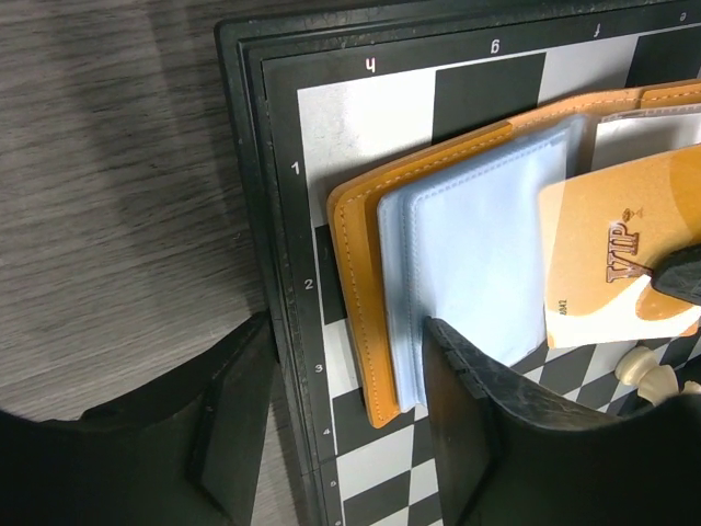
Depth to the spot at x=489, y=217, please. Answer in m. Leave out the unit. 0.138
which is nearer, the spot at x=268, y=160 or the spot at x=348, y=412 spot at x=268, y=160
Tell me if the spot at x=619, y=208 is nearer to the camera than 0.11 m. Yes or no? no
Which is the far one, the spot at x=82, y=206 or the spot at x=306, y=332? spot at x=306, y=332
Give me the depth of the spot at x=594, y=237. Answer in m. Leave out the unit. 0.154
